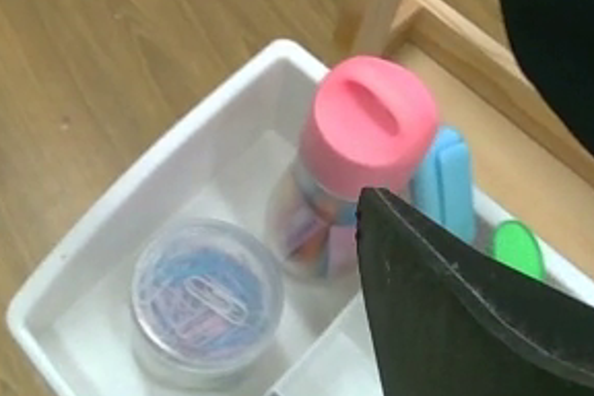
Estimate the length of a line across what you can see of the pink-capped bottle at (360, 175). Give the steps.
Actual size ≈ 3.7 cm
Endpoints: (300, 150), (403, 193)
Apparent size = √((403 - 300)² + (193 - 150)²) = 112 px
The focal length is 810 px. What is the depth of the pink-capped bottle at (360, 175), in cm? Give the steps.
Depth = focal length · actual size / apparent size = 810 · 3.7 / 112 = 26.8 cm
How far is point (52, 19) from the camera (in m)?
0.689
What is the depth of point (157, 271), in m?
0.326
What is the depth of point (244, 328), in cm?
31.2
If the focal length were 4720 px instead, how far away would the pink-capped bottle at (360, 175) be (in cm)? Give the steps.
Depth = focal length · actual size / apparent size = 4720 · 3.7 / 112 = 155.9 cm
